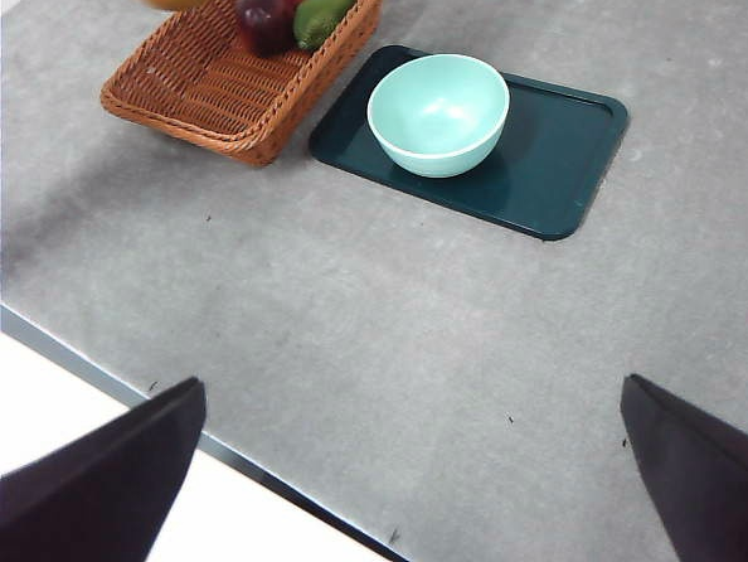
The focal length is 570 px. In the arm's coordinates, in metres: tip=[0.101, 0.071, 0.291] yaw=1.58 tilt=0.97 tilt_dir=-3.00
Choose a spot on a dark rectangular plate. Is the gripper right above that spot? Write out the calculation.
Dark rectangular plate: pixel (535, 184)
Where the gripper would land: (496, 554)
Gap right in the image ≈ 0.056 m
Gap up in the image ≈ 0.281 m
Image right, in the arm's axes = (cos(yaw), sin(yaw)) = (cos(1.58), sin(1.58)) = (-0.009, 1.000)
Image up, in the arm's axes = (-sin(yaw), cos(yaw)) = (-1.000, -0.009)
Move = gap right × image right + gap up × image up = 0.056 × (-0.009, 1.000) + 0.281 × (-1.000, -0.009) = (-0.282, 0.053) m
Target = tip + move = (0.101, 0.071) + (-0.282, 0.053) = (-0.181, 0.124) m
Distance to move = √((-0.282)² + 0.053²) = 0.287 m
Lined up (within 0.02 m)? 0.287 ≥ 0.02, so no
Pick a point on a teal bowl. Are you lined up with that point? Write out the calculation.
Teal bowl: pixel (437, 111)
Where the gripper would land: (496, 554)
Gap right in the image ≈ -0.026 m
Gap up in the image ≈ 0.362 m
Image right, in the arm's axes = (cos(yaw), sin(yaw)) = (cos(1.58), sin(1.58)) = (-0.009, 1.000)
Image up, in the arm's axes = (-sin(yaw), cos(yaw)) = (-1.000, -0.009)
Move = gap right × image right + gap up × image up = -0.026 × (-0.009, 1.000) + 0.362 × (-1.000, -0.009) = (-0.362, -0.029) m
Target = tip + move = (0.101, 0.071) + (-0.362, -0.029) = (-0.261, 0.042) m
Distance to move = √((-0.362)² + (-0.029)²) = 0.363 m
Lined up (within 0.02 m)? 0.363 ≥ 0.02, so no
